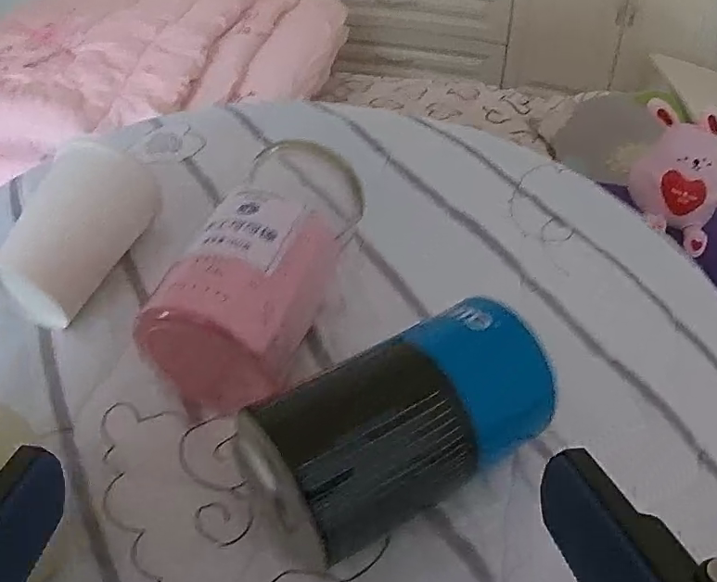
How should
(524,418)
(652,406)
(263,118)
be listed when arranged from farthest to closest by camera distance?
(263,118) > (652,406) > (524,418)

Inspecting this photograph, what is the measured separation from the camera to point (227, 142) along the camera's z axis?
1.348ft

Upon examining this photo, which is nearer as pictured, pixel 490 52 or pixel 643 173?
pixel 643 173

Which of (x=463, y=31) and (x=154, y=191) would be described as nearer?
(x=154, y=191)

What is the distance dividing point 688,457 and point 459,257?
0.17m

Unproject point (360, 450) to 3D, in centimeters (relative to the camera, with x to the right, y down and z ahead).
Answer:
(0.1, 5.0, 17.3)

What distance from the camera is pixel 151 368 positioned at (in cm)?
26.1

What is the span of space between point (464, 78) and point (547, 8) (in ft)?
1.31

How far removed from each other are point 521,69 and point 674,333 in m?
1.80

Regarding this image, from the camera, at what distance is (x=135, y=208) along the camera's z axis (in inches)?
11.50

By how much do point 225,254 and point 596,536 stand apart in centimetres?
18.0

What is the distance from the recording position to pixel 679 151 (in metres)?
0.55

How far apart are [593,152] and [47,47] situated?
118.8cm

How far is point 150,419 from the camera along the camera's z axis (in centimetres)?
23.9

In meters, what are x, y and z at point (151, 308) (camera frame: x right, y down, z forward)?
(-0.081, 0.007, 0.215)

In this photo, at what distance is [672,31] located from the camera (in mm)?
1620

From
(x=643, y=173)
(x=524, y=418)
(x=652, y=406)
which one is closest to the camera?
(x=524, y=418)

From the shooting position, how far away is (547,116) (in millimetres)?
1397

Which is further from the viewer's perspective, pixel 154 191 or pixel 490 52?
pixel 490 52

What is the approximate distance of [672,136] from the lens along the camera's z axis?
0.55 m

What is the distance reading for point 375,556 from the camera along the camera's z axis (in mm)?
201

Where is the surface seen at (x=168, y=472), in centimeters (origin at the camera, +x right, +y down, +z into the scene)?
(-7.8, 7.6, 22.1)

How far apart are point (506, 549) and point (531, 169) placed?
285mm
